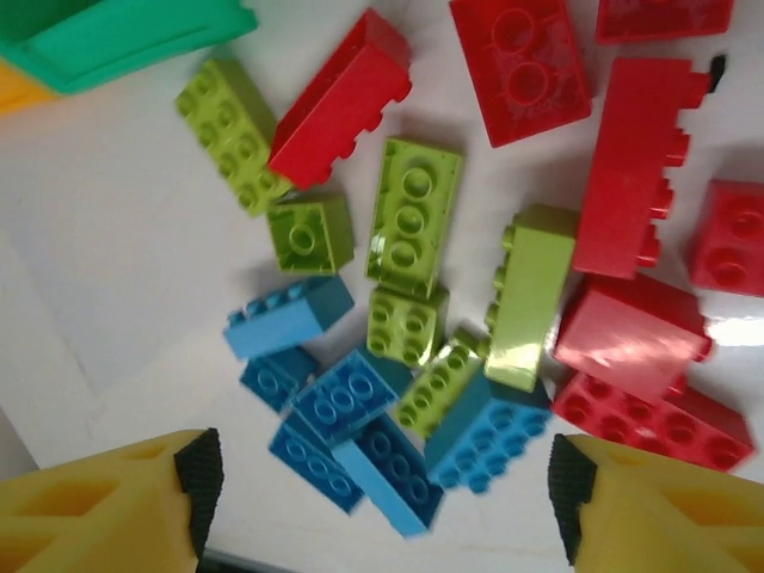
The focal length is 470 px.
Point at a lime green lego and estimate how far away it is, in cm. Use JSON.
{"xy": [420, 173], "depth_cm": 18.8}
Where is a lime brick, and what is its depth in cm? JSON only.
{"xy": [312, 229], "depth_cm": 20.7}
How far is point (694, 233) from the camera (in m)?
0.160
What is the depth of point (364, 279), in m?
0.230
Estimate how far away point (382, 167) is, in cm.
18.8
